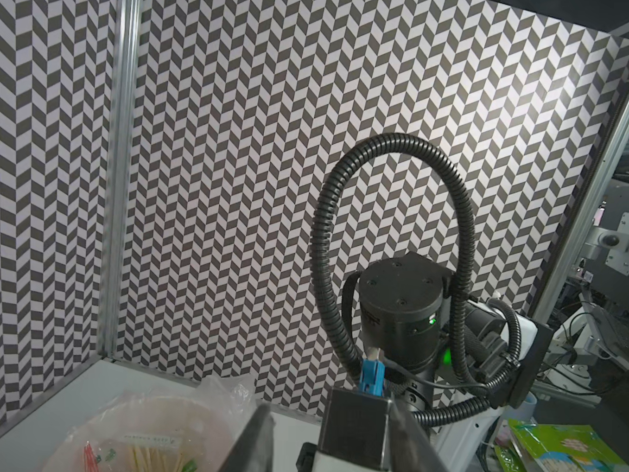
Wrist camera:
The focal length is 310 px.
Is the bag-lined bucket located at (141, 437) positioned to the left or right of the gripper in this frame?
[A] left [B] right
[A]

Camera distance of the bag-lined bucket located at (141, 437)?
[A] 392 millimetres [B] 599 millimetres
[A]

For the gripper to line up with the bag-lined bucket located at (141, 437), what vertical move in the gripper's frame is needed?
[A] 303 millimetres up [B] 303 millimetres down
[B]

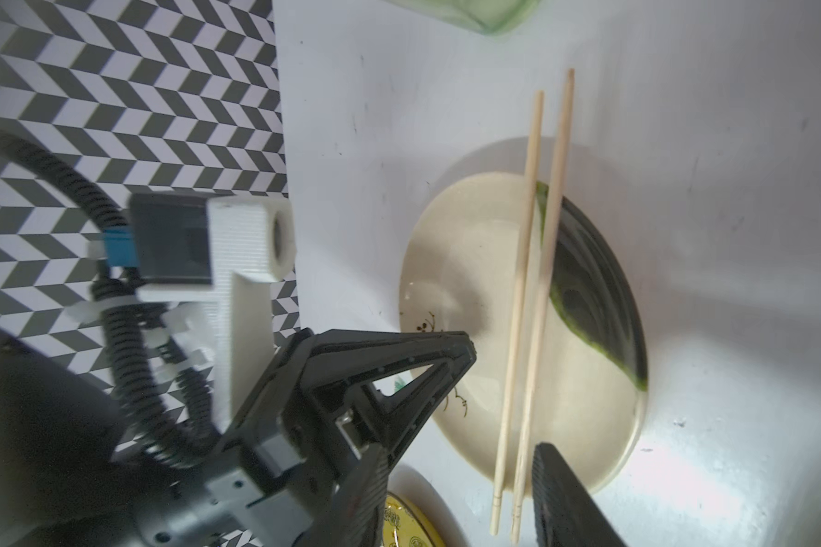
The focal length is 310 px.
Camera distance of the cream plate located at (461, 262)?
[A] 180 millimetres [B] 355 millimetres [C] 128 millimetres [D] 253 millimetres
[A]

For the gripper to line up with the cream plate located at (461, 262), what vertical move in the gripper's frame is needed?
18 millimetres up

